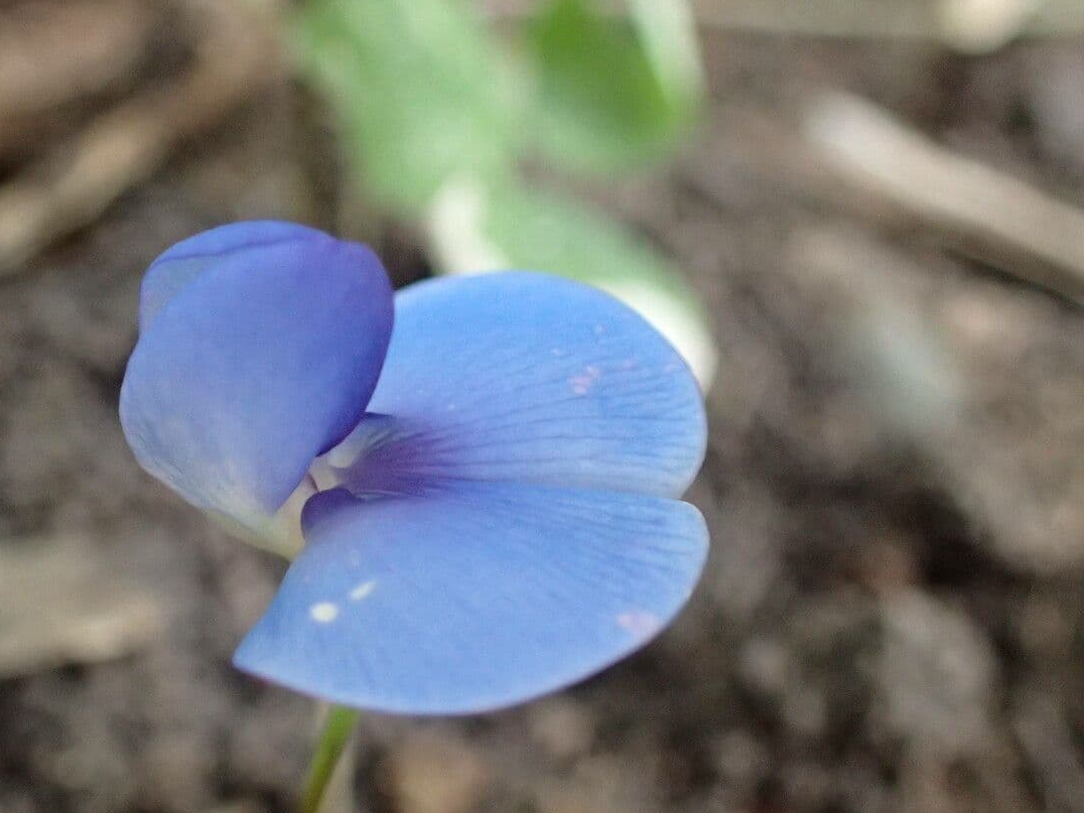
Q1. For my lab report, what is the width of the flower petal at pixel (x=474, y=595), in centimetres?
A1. ~0.7 centimetres

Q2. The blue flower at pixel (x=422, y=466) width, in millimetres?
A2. ~21 millimetres

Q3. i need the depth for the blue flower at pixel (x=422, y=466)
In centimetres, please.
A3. ~6.5 centimetres

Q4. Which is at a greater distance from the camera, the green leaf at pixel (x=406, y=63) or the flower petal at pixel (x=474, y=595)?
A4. the green leaf

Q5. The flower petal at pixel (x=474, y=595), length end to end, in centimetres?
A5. ~1.5 centimetres

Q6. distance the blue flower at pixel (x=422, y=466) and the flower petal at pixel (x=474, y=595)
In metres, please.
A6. ~0.008 metres

